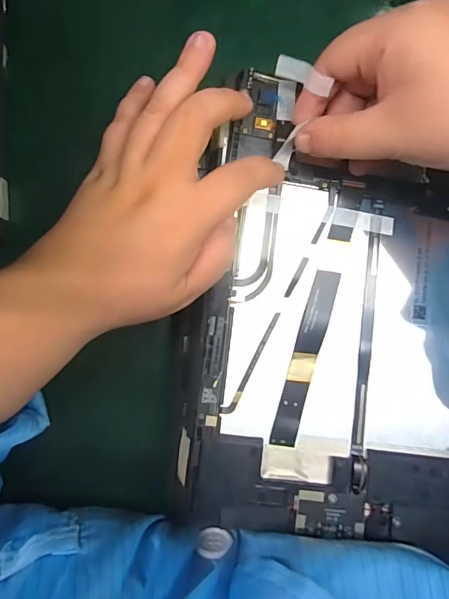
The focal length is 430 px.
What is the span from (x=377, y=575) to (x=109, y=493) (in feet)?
0.475

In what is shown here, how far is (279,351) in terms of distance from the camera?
23.8 cm

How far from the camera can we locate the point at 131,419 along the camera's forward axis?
10.72 inches

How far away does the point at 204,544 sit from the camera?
0.236m

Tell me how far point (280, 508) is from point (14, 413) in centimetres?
14.1

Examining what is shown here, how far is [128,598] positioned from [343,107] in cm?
24.6

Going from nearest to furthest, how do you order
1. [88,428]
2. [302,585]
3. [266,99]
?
[302,585]
[266,99]
[88,428]

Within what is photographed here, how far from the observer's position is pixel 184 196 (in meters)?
0.189

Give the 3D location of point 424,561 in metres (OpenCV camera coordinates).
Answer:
(0.085, 0.110, 0.216)

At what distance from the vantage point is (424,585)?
0.207 meters

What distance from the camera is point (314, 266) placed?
0.240 metres

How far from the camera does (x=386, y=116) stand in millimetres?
189

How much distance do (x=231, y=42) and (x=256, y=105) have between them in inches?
3.35

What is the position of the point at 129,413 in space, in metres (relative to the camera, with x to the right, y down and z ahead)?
(-0.059, 0.068, 0.272)

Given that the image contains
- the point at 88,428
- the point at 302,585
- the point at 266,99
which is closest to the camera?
the point at 302,585

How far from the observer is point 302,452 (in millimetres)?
241

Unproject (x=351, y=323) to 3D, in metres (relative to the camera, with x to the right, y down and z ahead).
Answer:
(0.067, 0.011, 0.246)

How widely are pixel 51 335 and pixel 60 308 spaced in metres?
0.013

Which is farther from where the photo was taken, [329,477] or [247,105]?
[329,477]

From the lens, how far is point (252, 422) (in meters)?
0.235

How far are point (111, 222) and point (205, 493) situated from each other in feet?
0.460

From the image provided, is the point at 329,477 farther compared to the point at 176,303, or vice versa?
the point at 329,477
